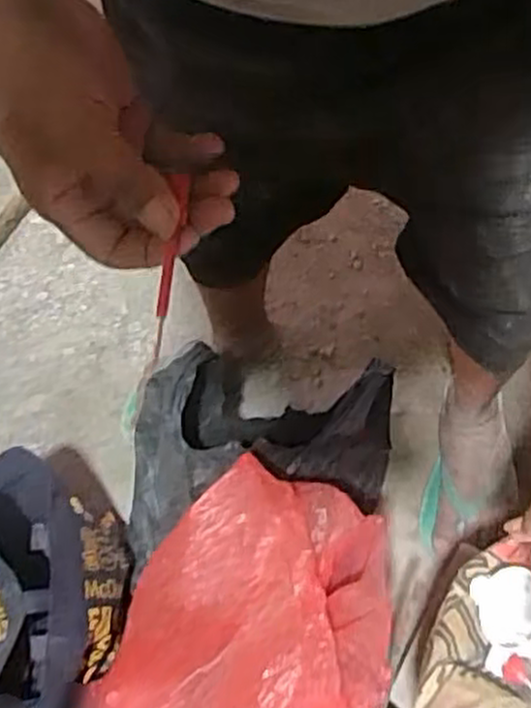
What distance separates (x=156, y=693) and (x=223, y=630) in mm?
108

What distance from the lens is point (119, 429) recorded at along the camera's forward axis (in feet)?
3.790

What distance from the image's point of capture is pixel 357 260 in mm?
1224

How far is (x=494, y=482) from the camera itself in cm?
100.6

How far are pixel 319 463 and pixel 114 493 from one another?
348 millimetres

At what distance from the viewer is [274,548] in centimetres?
73.2

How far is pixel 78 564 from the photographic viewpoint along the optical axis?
870 mm

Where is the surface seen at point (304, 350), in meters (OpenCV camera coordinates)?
(0.062, -0.008, 1.172)

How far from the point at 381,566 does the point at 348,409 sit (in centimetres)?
28.9

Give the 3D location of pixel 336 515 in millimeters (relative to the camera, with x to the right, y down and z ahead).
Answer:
(67, 146, 713)

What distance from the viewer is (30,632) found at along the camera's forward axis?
842mm

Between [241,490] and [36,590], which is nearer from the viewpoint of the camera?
[241,490]

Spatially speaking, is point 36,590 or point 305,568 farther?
point 36,590

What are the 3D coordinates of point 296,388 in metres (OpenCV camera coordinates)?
(0.048, 0.049, 1.125)

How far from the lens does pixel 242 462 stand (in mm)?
782

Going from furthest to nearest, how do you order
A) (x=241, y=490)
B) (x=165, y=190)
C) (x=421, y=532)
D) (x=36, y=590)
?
(x=421, y=532)
(x=36, y=590)
(x=241, y=490)
(x=165, y=190)

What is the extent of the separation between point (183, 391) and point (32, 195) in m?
0.468

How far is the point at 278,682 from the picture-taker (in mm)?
635

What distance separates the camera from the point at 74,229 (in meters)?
0.383

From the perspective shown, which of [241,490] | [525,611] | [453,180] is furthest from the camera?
[241,490]

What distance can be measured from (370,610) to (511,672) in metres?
0.116

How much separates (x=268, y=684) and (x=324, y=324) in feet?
2.083

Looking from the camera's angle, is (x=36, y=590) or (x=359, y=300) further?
(x=359, y=300)
